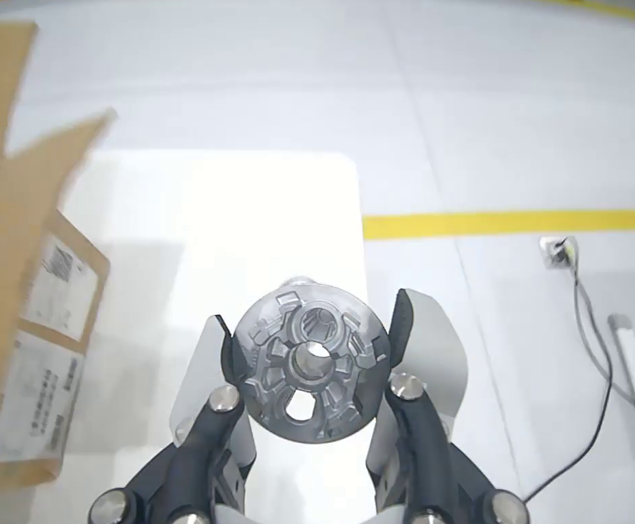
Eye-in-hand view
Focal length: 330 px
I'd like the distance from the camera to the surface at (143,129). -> Around 129.3 centimeters.
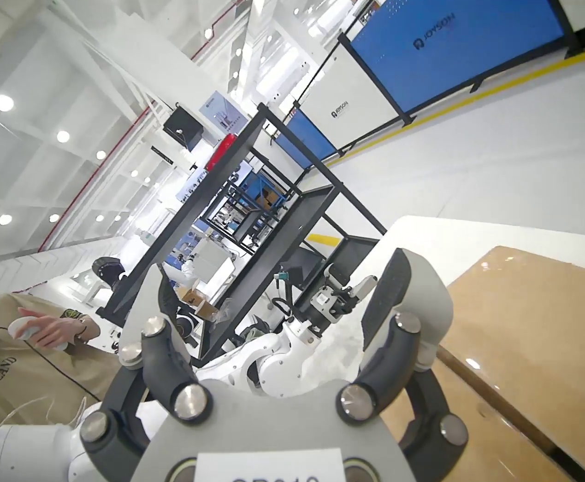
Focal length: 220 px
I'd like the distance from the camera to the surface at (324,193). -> Around 82.2 centimeters.
